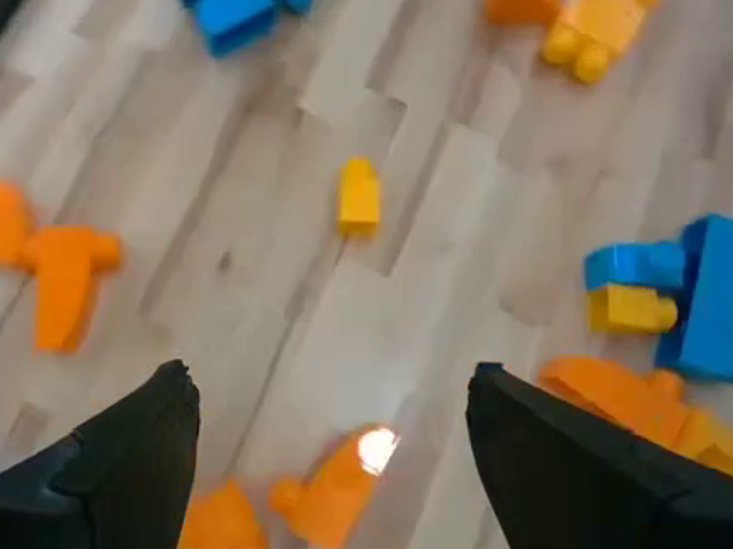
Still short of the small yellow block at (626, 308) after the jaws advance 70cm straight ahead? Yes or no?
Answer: no
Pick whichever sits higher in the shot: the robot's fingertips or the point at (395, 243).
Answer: In the shot, the point at (395, 243) appears higher than the robot's fingertips.
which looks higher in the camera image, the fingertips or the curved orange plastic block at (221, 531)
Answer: In the camera image, the fingertips appear higher than the curved orange plastic block at (221, 531).
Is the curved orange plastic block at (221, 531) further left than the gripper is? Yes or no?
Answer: yes
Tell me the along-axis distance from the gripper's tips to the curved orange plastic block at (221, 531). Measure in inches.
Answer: About 7.8in, forward only.
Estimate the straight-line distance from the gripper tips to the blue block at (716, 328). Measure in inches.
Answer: 17.3in.
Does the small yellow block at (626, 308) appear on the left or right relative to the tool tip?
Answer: The answer is right.
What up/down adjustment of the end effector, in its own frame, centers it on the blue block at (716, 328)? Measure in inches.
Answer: In the gripper frame, the vertical correction needed to align with the blue block at (716, 328) is 4.4in down.
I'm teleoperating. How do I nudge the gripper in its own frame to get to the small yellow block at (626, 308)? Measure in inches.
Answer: The gripper should go 9.7in right, 3.9in down and 11.4in forward.
